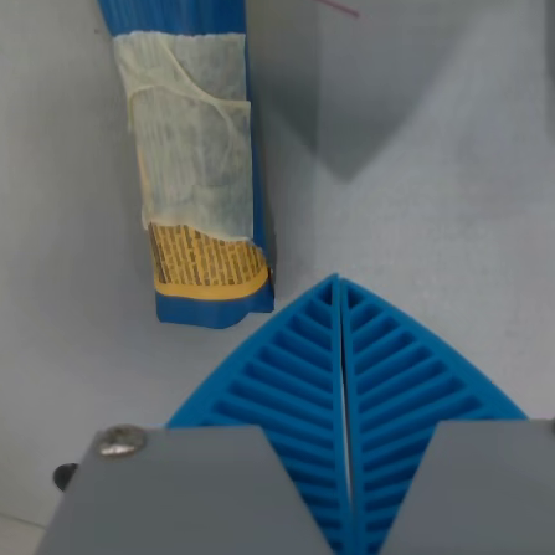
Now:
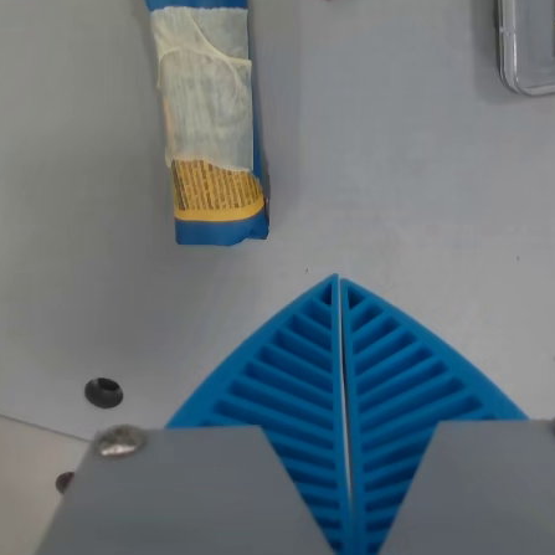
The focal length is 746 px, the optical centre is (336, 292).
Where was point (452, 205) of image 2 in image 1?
[507, 273]
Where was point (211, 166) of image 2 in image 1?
[199, 234]
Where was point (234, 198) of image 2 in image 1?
[228, 273]
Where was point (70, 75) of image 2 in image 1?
[19, 110]
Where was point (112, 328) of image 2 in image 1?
[84, 408]
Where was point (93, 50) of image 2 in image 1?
[48, 79]
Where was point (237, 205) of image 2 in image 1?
[233, 281]
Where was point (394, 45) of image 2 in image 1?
[439, 75]
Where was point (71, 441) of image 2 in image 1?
[40, 529]
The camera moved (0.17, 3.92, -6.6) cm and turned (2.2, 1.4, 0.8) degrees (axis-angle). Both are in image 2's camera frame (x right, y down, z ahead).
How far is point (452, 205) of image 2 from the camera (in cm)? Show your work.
Match in image 1: (507, 273)
Lens distortion: small
With the camera's turn undone = (507, 273) rotated by (-2.2, -1.4, -0.8) degrees = (488, 299)
Disparity in y = 299 - 205 = 94 px
Pixels from centre = 299 - 292 = 7 px
Depth = (focal length * move down - pixels from centre * move ahead) / disparity = (746 * 3.92 - 7 * (-6.6)) / 94 = (2924.32 - (-46.2)) / 94 = 2970.52 / 94 = 31.6 cm
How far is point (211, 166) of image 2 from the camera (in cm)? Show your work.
Match in image 1: (199, 234)
Lens distortion: small
With the camera's turn undone = (199, 234) rotated by (-2.2, -1.4, -0.8) degrees = (180, 265)
Disparity in y = 265 - 166 = 99 px
Pixels from centre = 265 - 292 = -27 px
Depth = (focal length * move down - pixels from centre * move ahead) / disparity = (746 * 3.92 - (-27) * (-6.6)) / 99 = (2924.32 - 178.2) / 99 = 2746.12 / 99 = 27.7 cm
